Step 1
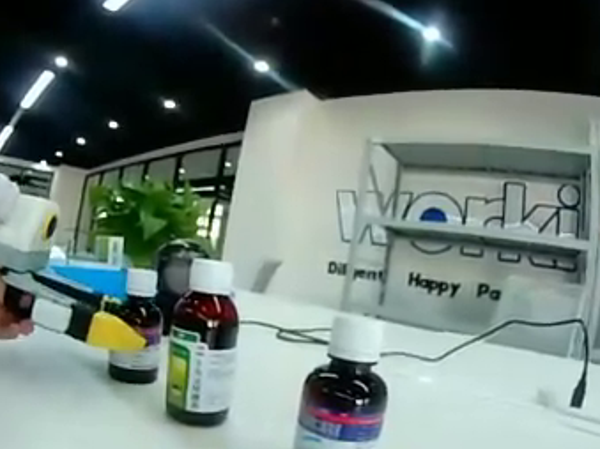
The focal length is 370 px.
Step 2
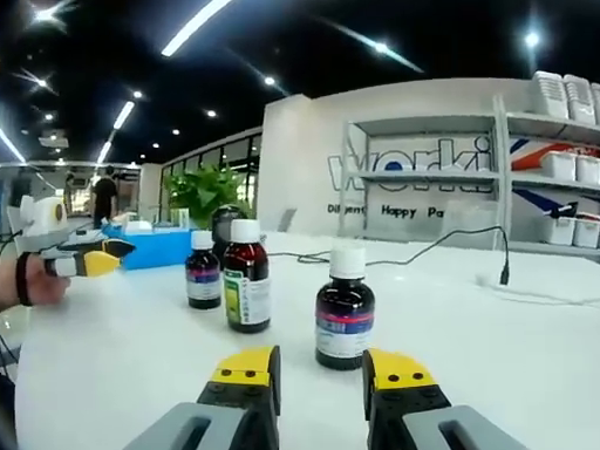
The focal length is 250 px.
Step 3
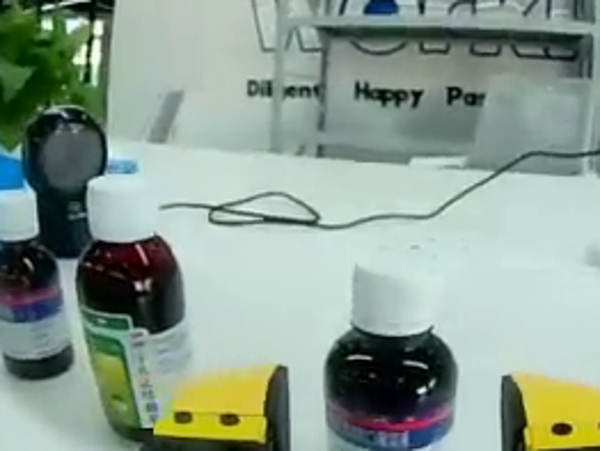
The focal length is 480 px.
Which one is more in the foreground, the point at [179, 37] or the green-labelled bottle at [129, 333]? The green-labelled bottle at [129, 333]
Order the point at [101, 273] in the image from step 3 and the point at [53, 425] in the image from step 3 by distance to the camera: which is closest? The point at [101, 273] in the image from step 3
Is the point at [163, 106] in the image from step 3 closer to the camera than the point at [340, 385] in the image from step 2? No
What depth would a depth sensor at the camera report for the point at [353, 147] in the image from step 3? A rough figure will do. 2.6 m
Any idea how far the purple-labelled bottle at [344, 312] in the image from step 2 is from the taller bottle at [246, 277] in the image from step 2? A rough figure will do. 0.1 m
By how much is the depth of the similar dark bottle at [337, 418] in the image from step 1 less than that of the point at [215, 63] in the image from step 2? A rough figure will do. 2.4 m
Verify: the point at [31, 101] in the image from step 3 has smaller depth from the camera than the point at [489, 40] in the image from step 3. Yes
